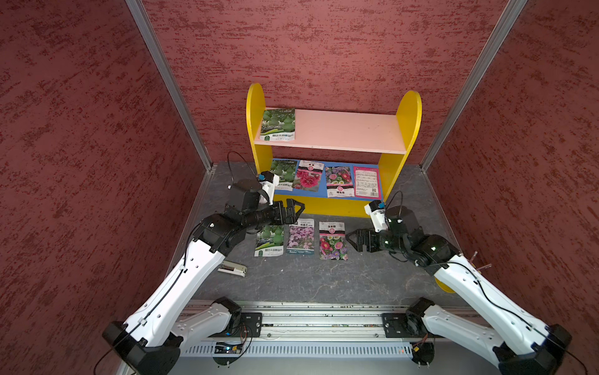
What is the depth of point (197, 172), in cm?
117.4
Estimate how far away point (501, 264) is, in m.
0.781
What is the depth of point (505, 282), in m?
0.767
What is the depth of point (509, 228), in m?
0.751
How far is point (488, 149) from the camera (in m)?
0.839
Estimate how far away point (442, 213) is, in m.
1.106
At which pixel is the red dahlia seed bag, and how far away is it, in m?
(308, 177), 0.985 m
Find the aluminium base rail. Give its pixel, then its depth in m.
(255, 320), 0.757 m
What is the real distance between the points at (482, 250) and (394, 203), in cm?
37.1
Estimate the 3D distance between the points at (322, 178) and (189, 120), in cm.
65.9
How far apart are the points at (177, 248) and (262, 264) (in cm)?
39.8
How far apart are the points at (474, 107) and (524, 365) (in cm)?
86.6
